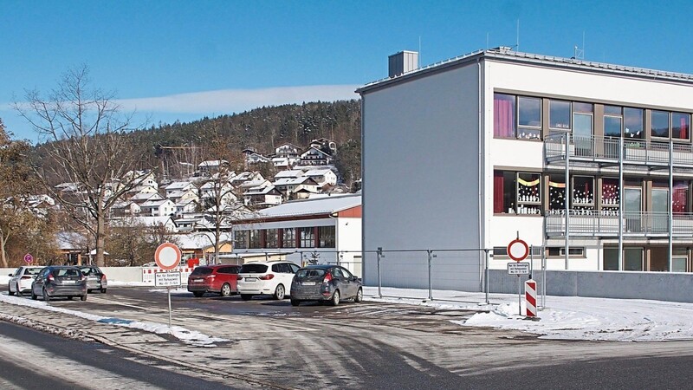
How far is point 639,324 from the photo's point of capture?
21125 millimetres

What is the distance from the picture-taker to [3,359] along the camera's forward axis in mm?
15188

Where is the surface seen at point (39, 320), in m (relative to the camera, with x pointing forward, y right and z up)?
(24.22, -9.24, -3.77)

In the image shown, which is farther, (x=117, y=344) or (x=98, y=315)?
(x=98, y=315)

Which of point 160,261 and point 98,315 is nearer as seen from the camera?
point 160,261

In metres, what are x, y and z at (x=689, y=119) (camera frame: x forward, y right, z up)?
(41.88, 17.82, 3.94)

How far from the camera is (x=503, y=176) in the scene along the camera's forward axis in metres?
36.7

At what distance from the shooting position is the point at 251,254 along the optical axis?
69.3 m

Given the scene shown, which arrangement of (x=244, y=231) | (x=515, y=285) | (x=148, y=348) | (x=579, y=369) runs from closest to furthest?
(x=579, y=369)
(x=148, y=348)
(x=515, y=285)
(x=244, y=231)

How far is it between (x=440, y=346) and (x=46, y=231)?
206 feet

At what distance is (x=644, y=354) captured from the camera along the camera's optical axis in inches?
593

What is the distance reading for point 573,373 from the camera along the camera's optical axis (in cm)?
1285

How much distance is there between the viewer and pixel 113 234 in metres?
77.1

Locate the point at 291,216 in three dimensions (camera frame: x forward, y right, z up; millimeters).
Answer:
(67062, -4583, -1768)

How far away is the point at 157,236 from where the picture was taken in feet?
256

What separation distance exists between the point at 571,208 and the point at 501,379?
89.6ft

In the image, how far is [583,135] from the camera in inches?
1513

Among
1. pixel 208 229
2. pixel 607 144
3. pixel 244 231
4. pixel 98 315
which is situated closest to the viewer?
pixel 98 315

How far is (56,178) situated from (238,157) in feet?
79.9

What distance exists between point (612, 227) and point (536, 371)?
2746cm

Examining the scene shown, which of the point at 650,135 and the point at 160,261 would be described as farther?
the point at 650,135

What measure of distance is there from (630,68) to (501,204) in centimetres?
998

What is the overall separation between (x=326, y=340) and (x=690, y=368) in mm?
7965
